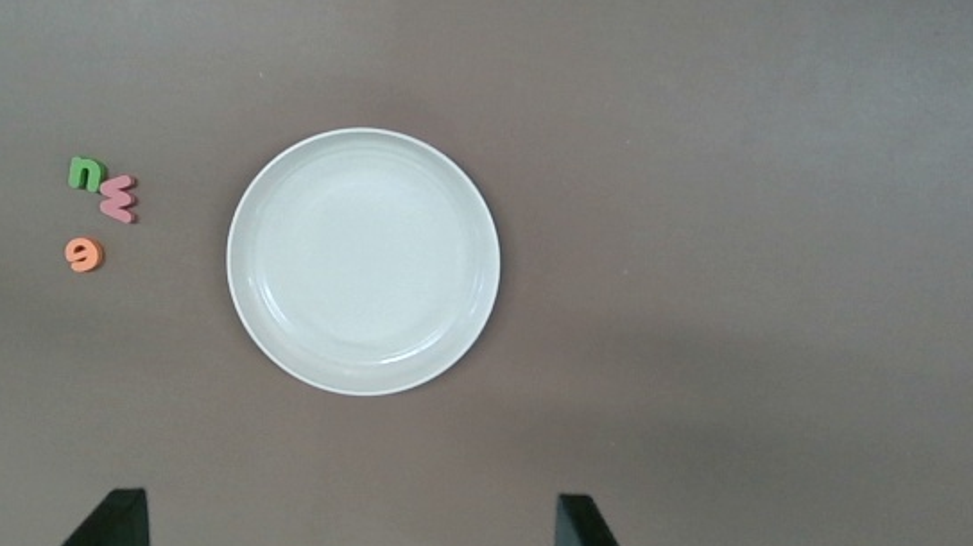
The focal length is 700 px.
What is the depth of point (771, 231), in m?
0.512
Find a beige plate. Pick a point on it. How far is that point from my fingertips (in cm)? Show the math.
Where the fingertips would meet: at (358, 509), depth ≈ 16.4 cm
Beige plate: at (364, 260), depth ≈ 52.4 cm
Ahead = object depth - fingertip depth = 52.4 - 16.4 = 36.0 cm
Right of the fingertips ≈ -1.9 cm
Down from the fingertips ≈ -5.7 cm
Distance = sqrt(ahead^2 + right^2 + down^2) = sqrt(36.0^2 + (-1.9)^2 + (-5.7)^2) = 36.5 cm
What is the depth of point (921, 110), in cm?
49.2
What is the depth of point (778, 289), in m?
0.520
